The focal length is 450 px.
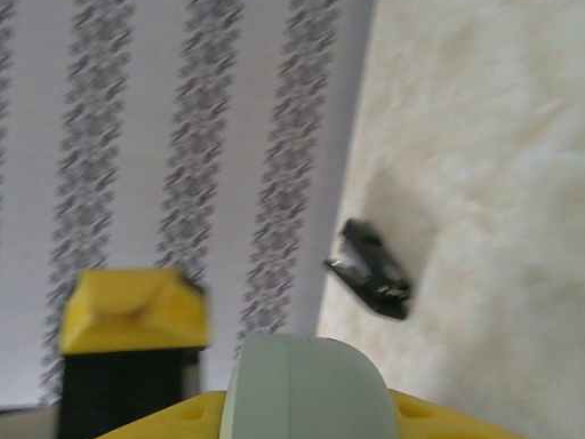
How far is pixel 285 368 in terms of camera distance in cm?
6.8

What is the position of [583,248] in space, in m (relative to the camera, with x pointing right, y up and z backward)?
(0.159, -0.016, -0.243)

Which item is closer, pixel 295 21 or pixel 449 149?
pixel 449 149

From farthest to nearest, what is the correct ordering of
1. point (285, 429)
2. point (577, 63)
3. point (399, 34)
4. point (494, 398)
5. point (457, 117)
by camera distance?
point (399, 34) > point (457, 117) > point (494, 398) > point (577, 63) > point (285, 429)

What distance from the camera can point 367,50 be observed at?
2.176ft

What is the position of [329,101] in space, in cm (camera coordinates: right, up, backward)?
(5.4, 17.0, -66.0)

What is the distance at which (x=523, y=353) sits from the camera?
0.887 feet

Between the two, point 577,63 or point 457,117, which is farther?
point 457,117

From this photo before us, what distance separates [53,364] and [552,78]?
26.15 inches

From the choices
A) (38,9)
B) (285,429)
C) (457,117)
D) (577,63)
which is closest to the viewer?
(285,429)

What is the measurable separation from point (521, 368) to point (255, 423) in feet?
0.864

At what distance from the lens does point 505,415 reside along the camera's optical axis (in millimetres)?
276

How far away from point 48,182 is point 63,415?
48.9cm

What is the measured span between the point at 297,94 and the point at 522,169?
0.407 m

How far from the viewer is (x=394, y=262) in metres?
0.442

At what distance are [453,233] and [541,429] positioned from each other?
0.157 meters

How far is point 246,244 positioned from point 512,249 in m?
0.421

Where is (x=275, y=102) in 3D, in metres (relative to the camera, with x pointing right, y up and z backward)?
(-0.023, 0.164, -0.644)

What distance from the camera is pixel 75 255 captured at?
0.606 meters

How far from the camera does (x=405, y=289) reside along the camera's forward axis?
0.408 m

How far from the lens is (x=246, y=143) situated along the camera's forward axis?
641 millimetres

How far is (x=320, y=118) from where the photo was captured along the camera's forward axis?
0.660 m

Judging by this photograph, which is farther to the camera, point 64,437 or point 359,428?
point 64,437
